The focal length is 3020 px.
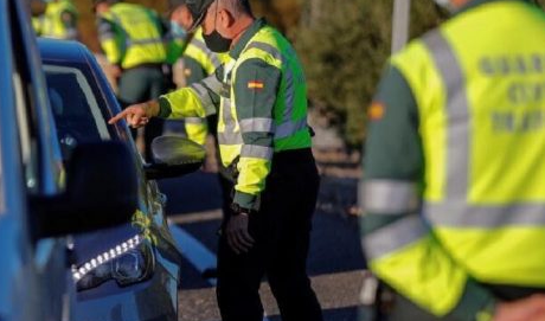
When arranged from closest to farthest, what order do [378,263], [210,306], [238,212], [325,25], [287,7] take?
[378,263], [238,212], [210,306], [325,25], [287,7]

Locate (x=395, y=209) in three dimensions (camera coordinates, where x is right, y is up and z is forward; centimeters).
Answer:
(27, -11, 669)

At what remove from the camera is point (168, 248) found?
42.1 feet

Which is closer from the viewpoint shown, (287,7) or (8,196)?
(8,196)

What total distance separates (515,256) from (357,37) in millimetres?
26516

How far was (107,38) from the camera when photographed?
30.0 m

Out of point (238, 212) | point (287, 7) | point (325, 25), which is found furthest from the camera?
point (287, 7)

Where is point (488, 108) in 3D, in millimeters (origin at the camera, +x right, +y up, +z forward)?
(479, 115, 6704)

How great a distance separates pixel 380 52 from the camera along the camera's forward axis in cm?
3111

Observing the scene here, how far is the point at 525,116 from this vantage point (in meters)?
6.74

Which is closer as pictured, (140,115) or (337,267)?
(140,115)

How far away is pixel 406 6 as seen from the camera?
14716 mm

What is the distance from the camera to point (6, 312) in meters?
6.72

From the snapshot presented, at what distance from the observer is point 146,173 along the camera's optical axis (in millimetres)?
13612

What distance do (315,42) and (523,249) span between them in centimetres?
2788

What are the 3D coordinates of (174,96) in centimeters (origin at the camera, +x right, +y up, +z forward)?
(-48, 31, 1473)

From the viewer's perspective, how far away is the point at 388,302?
280 inches

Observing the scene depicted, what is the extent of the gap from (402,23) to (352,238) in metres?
8.10

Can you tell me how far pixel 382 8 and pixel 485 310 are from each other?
2492 centimetres

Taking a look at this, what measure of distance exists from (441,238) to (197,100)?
8009mm

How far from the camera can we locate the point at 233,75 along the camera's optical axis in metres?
13.1

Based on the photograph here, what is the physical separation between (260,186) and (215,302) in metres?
5.37

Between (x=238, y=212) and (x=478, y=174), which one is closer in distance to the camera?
(x=478, y=174)
